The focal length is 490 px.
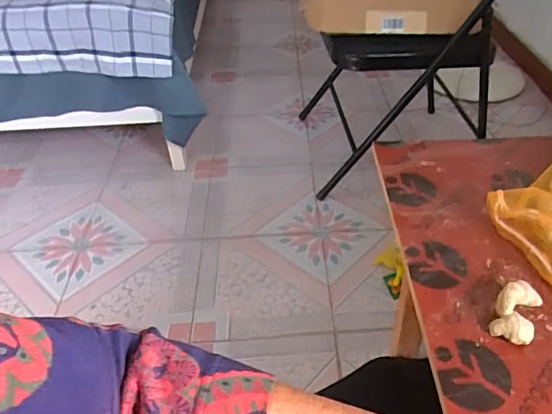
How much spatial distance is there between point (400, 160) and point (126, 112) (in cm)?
91.1

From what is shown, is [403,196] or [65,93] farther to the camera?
[65,93]

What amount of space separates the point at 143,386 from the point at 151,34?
1.105 meters

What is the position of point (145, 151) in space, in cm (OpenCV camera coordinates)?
(-40.8, -17.6, 157.5)

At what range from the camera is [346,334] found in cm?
108.6

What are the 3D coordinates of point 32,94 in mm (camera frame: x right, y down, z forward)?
(-637, -296, 1343)

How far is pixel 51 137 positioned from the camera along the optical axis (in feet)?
5.455

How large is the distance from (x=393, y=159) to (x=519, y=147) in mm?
191

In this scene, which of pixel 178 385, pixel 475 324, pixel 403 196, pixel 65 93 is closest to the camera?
pixel 178 385

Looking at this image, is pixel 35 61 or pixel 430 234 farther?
pixel 35 61

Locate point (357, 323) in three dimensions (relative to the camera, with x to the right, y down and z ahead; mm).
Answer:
(185, 264, 1090)

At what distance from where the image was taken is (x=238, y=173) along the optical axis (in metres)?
1.516

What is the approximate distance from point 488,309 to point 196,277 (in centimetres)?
86.7

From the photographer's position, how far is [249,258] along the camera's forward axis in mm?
1237

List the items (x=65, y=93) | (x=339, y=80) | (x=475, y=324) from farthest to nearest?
(x=339, y=80) > (x=65, y=93) > (x=475, y=324)

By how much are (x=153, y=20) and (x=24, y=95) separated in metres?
0.403

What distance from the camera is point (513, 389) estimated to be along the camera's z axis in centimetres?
42.7

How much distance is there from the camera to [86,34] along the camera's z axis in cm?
120.9

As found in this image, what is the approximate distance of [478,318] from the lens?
481mm

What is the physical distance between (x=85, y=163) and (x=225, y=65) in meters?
0.794

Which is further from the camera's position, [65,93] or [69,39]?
[65,93]

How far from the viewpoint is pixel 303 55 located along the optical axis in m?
2.344

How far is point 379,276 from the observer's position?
1149 mm
